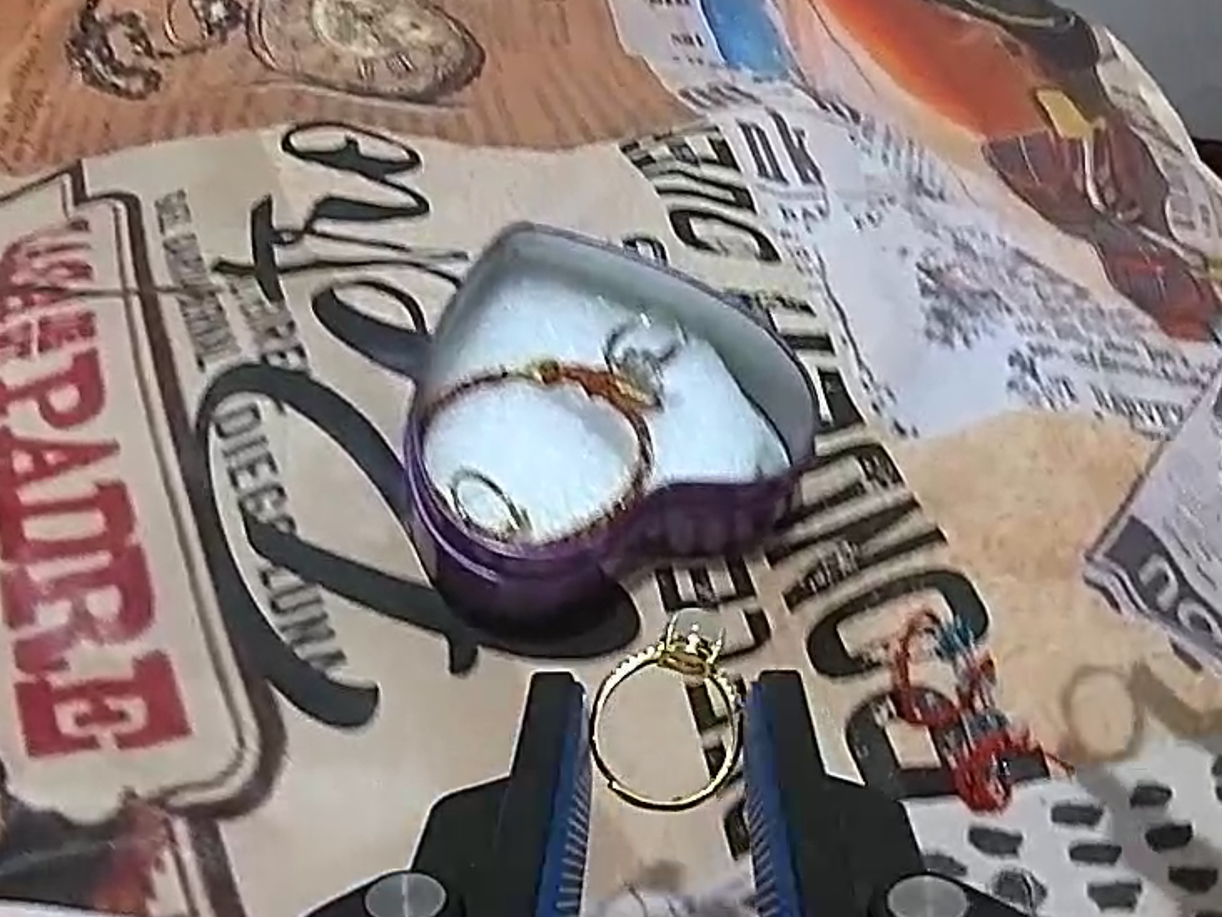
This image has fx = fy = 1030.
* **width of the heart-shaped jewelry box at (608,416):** 9.7 centimetres.
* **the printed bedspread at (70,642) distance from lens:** 20.4 centimetres.
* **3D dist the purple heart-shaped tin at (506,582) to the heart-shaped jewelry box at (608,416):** 4.8 centimetres.
